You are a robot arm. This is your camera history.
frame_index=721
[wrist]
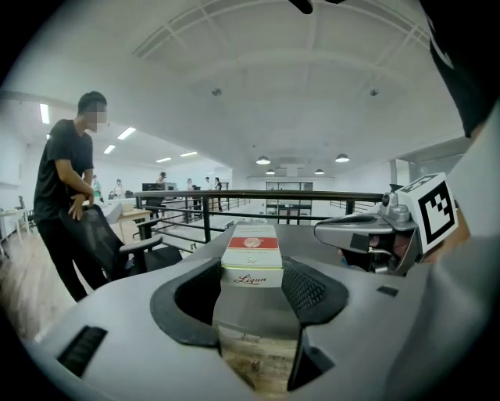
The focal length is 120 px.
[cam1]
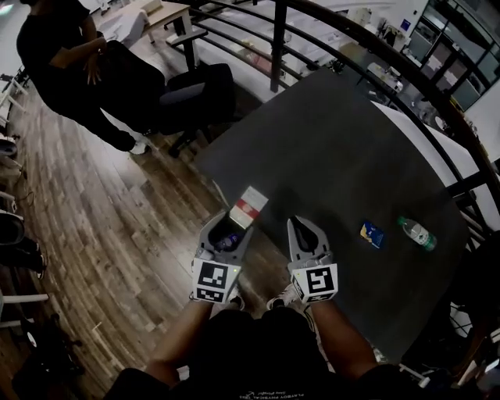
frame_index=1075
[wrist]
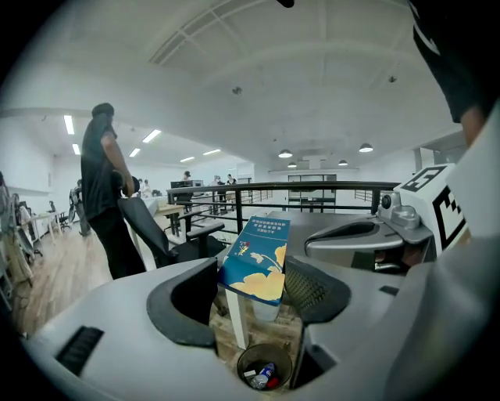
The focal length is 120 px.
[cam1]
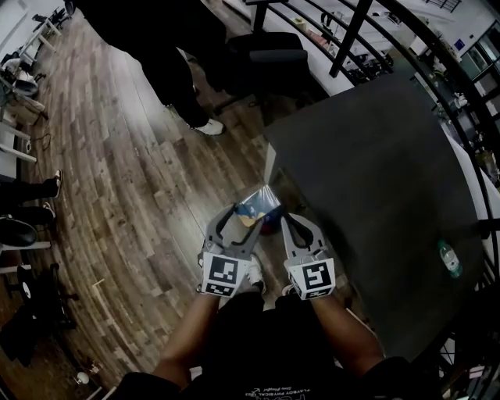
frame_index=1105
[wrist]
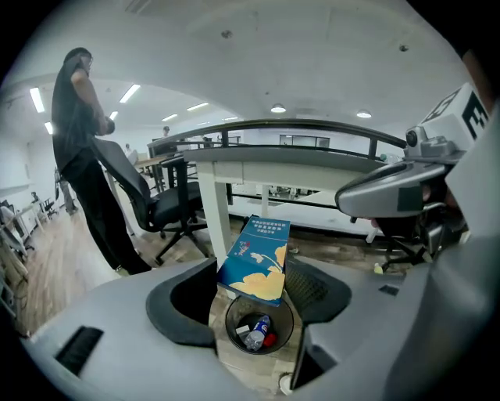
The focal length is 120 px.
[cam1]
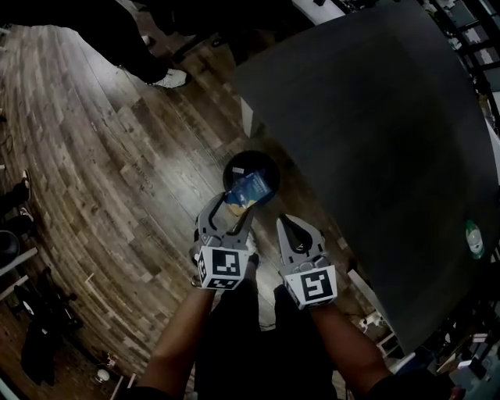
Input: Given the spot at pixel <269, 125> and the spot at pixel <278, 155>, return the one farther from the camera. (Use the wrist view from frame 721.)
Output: The spot at pixel <278, 155>
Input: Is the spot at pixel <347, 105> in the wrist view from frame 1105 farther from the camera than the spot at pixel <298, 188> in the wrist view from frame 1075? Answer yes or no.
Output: Yes
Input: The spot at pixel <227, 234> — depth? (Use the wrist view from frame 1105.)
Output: 0.35 meters
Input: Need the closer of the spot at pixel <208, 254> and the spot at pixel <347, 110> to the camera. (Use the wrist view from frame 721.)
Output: The spot at pixel <208, 254>
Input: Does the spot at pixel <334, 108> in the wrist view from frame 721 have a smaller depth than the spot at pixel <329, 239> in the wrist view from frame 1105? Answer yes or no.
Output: No
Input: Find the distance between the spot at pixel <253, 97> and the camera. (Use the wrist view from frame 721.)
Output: 2.60 meters
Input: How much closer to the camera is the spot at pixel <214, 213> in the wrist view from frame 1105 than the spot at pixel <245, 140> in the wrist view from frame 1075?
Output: 4.01 meters
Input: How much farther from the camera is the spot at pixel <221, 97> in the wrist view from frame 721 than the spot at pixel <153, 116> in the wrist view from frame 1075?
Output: 0.96 meters
